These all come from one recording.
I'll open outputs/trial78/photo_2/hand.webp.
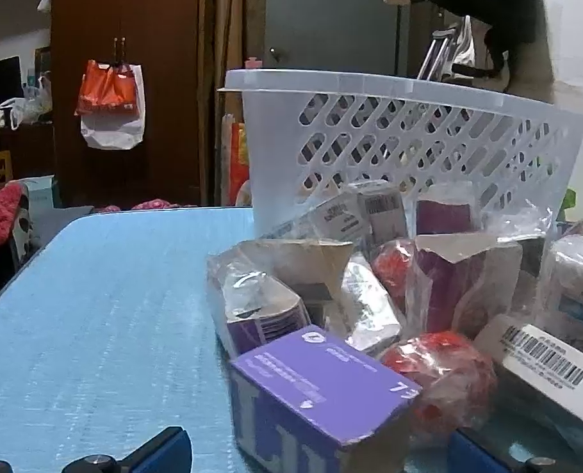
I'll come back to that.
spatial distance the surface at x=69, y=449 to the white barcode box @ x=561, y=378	19.4 centimetres
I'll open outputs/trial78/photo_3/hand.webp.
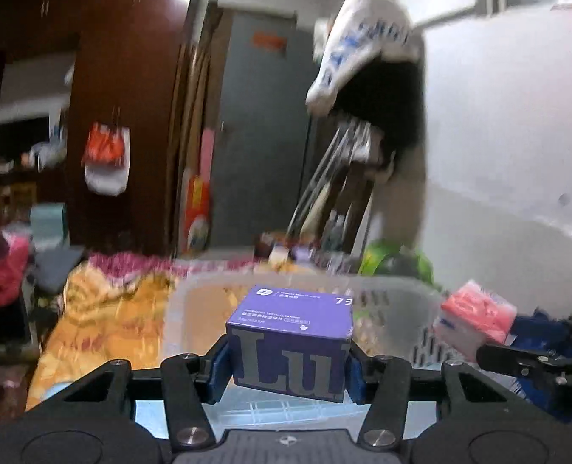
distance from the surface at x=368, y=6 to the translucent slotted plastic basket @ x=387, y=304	119.6 centimetres
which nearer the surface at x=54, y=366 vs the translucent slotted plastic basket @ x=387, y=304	the translucent slotted plastic basket @ x=387, y=304
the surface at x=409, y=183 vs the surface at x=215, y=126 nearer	the surface at x=409, y=183
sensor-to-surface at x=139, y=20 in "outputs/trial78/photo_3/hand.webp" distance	169.3 centimetres
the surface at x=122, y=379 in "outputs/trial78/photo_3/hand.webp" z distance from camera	7.7 centimetres
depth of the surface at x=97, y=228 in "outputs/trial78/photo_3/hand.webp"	204.8 centimetres
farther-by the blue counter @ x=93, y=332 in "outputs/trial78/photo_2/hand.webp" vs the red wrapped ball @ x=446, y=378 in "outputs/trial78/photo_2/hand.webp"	8.7 centimetres
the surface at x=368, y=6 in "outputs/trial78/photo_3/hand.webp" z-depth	98.3 centimetres
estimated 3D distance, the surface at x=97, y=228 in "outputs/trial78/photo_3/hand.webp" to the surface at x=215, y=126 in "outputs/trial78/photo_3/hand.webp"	120.7 centimetres
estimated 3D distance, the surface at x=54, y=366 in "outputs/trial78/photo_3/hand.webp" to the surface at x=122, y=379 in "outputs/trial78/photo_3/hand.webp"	75.2 centimetres
